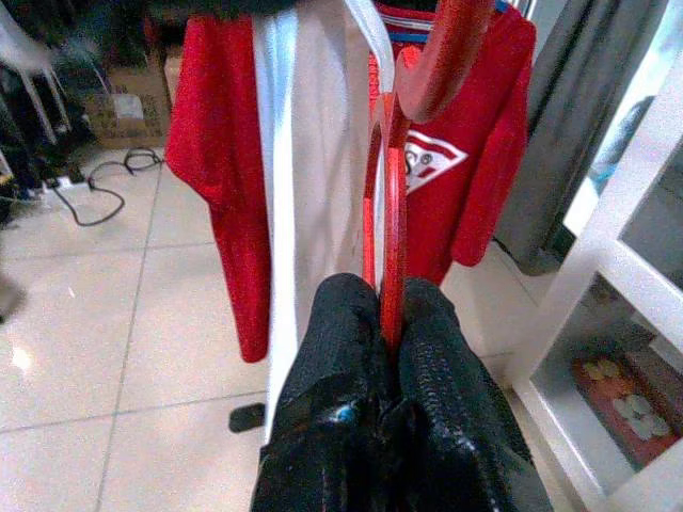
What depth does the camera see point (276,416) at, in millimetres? 64 millimetres
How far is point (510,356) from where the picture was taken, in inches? 41.2 inches
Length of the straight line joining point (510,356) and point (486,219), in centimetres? 56.8 centimetres
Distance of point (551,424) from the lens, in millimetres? 861 millimetres
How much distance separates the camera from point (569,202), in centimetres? 111.6 centimetres
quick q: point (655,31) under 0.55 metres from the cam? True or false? False
